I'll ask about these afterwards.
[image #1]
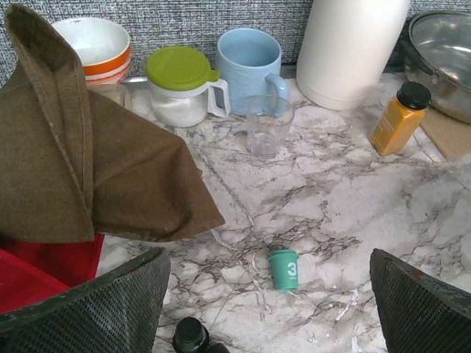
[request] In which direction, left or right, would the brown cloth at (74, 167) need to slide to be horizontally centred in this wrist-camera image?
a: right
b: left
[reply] a: right
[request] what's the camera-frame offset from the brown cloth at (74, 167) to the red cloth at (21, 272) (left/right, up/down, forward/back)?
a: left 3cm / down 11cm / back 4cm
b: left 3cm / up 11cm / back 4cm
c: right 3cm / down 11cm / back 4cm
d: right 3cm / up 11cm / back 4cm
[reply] a: left 3cm / down 11cm / back 4cm
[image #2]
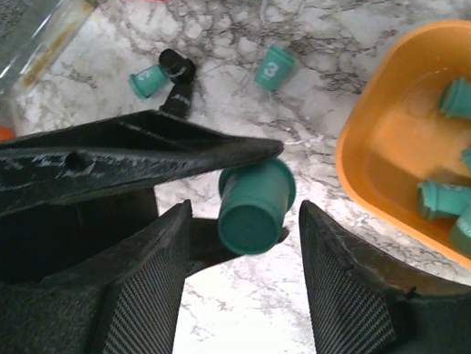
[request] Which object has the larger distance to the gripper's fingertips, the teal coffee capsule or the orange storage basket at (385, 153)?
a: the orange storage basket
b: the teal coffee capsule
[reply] a: the orange storage basket
